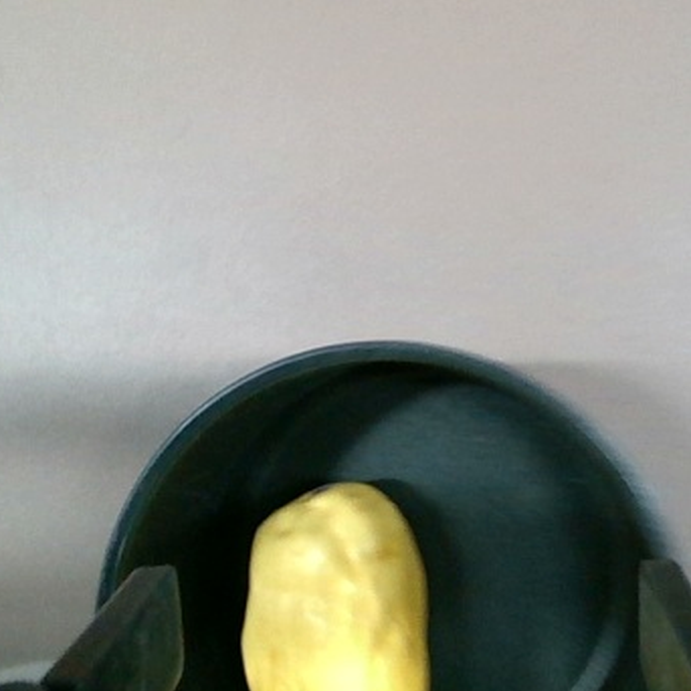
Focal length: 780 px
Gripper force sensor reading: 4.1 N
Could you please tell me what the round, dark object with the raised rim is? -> It looks like a dark round container, such as a bowl or pot.
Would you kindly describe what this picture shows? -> A lumpy yellow object that looks like a potato sits inside a dark round container on a pale surface, with the gripper's dark fingers at the lower edges.
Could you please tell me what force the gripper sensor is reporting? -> The gripper force sensor is reporting 4.1 N.
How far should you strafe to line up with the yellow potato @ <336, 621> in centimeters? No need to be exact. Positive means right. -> -3
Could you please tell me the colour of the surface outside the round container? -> The surface is a pale pinkish grey.
